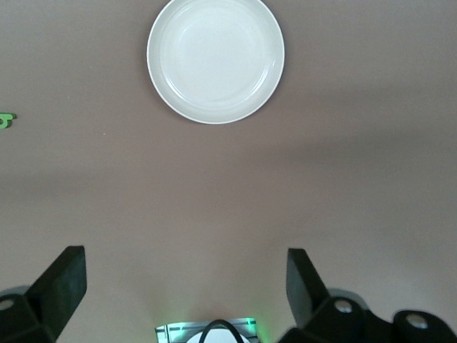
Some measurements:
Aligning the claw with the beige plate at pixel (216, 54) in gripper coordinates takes 2 cm right and 13 cm up.
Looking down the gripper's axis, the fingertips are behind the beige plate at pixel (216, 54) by 36 cm.
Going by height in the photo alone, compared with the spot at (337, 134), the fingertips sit lower.
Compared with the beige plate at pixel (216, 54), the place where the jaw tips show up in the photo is lower.
